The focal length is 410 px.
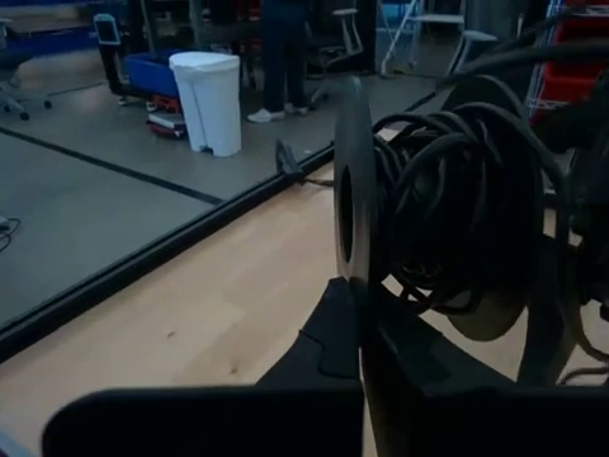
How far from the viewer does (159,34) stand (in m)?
3.46

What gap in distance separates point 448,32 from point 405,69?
30.09 inches

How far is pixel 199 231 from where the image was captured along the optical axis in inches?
18.88

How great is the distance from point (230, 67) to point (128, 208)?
3.563 ft

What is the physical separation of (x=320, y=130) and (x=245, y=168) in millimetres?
882

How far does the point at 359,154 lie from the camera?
10.2cm

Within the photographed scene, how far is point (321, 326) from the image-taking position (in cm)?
7.8

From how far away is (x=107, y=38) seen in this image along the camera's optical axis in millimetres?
3571

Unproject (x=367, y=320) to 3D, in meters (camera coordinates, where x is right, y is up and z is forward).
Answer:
(0.013, -0.020, 0.087)

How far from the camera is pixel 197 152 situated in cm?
294.2

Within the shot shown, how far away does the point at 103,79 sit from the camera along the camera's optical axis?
15.730 ft

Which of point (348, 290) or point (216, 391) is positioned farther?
point (348, 290)

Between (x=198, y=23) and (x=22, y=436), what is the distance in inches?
140.46

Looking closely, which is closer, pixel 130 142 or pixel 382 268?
pixel 382 268

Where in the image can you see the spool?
[425, 229]

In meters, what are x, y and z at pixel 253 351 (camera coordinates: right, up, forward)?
(-0.042, -0.100, 0.337)

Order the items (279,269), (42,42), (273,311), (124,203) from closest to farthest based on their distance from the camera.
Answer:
(273,311), (279,269), (124,203), (42,42)

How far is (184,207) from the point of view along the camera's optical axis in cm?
224.7
